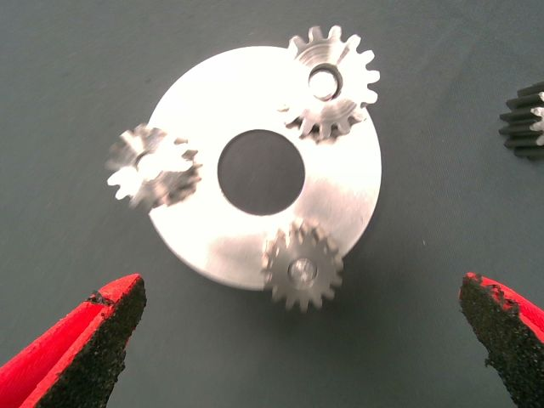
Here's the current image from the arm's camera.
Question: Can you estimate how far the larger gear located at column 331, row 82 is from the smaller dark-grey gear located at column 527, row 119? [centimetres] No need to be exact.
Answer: 11

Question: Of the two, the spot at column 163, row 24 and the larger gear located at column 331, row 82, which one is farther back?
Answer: spot at column 163, row 24

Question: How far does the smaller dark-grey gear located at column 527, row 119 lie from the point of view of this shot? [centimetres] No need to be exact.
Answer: 17

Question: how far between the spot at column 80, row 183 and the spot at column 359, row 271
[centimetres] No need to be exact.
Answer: 18

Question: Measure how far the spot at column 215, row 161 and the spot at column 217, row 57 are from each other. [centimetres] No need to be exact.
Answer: 6

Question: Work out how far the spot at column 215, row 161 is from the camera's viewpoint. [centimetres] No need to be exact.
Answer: 19

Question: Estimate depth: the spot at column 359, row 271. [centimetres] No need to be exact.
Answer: 20

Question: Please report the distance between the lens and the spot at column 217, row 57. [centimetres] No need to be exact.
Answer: 18

